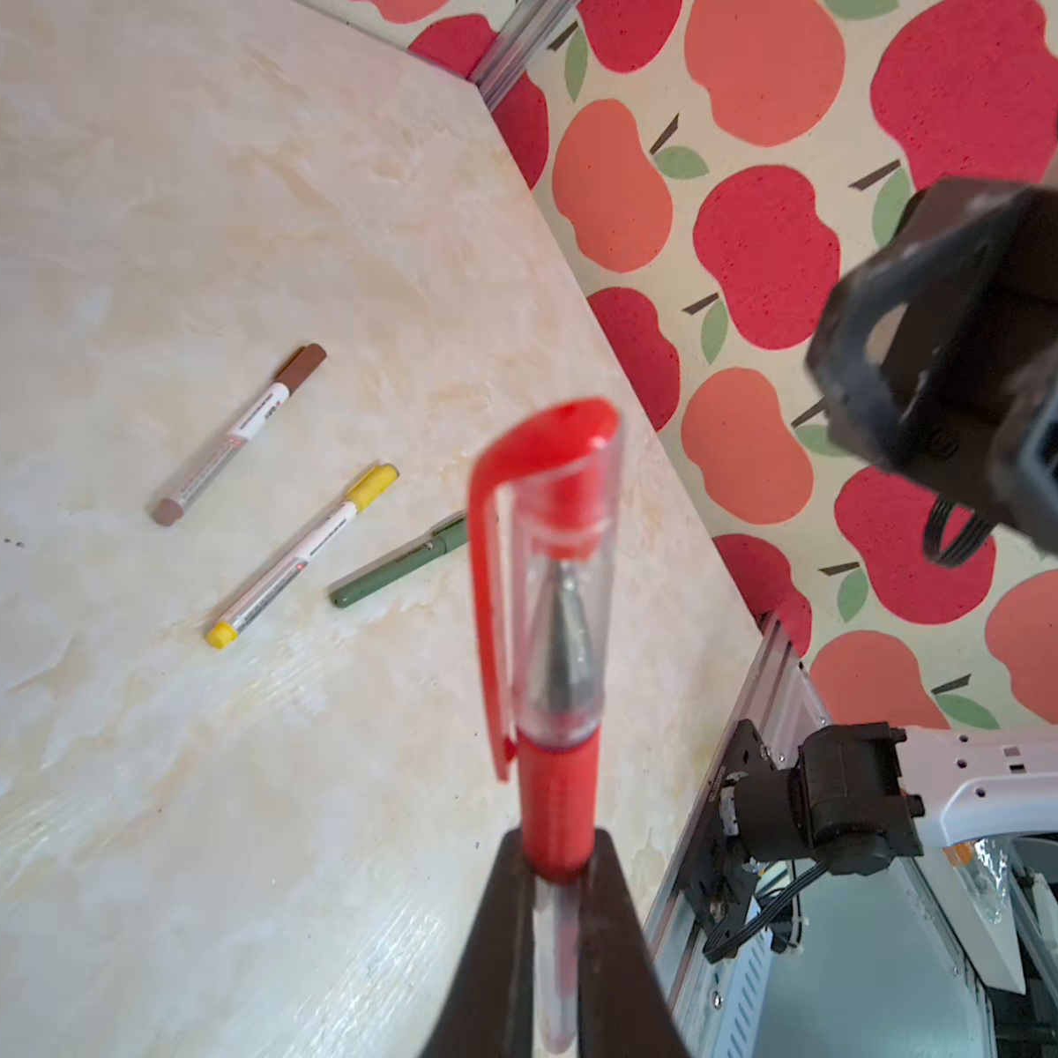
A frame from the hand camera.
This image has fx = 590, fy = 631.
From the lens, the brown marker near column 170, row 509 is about 10.4 inches away.
